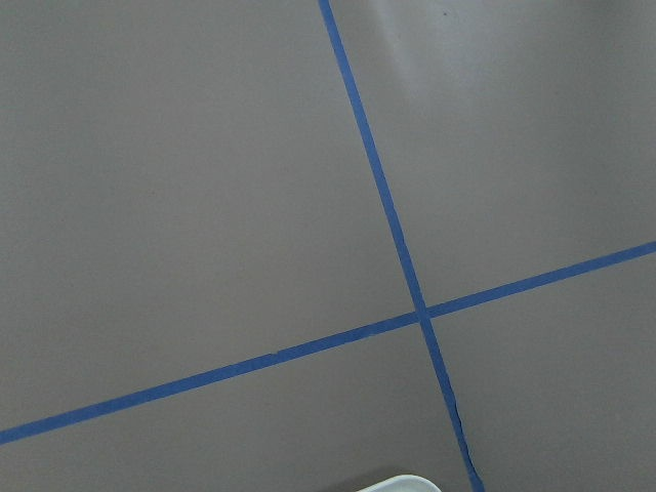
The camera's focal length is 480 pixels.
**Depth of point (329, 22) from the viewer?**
470mm

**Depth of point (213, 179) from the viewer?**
426mm

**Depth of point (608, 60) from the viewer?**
494mm

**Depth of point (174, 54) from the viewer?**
448mm

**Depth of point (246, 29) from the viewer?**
460mm

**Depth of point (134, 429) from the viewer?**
378mm

